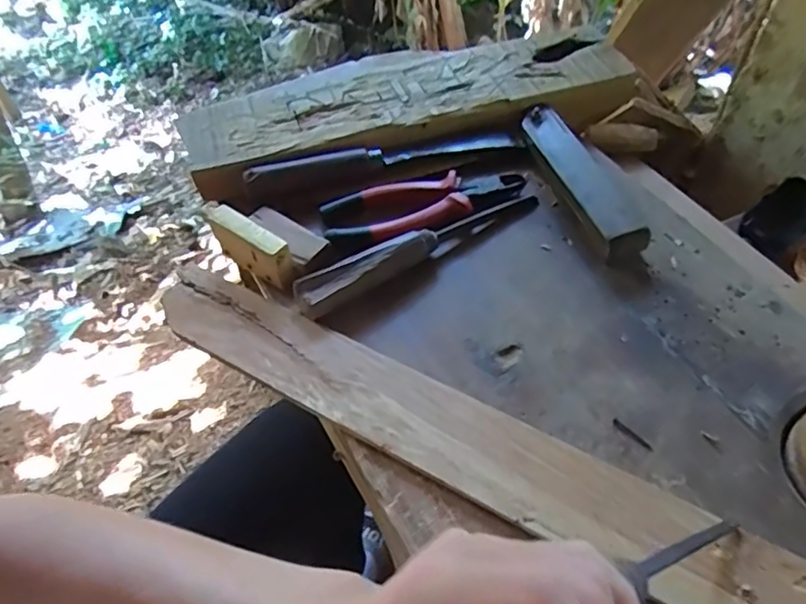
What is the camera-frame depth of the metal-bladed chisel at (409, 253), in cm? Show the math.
Edges: (300, 312), (530, 197)
Real size parallel to the image plane: about 21.9 cm
Apparent size = sqrt((530 - 300)^2 + (312 - 197)^2) = 257 px
Focal length: about 580 px
Distance from the camera = focal length * real size / apparent size = 580 * 21.9 / 257 = 49.4 cm
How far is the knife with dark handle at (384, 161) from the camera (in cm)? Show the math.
Edges: (243, 180), (507, 136)
Real size parallel to the image plane: about 25.5 cm
Apparent size = sqrt((507 - 243)^2 + (180 - 136)^2) = 268 px
Distance from the camera = focal length * real size / apparent size = 580 * 25.5 / 268 = 55.2 cm
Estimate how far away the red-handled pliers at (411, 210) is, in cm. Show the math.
Edges: (325, 230), (526, 180)
Real size parallel to the image plane: about 18.6 cm
Apparent size = sqrt((526 - 325)^2 + (230 - 180)^2) = 207 px
Distance from the camera = focal length * real size / apparent size = 580 * 18.6 / 207 = 52.1 cm
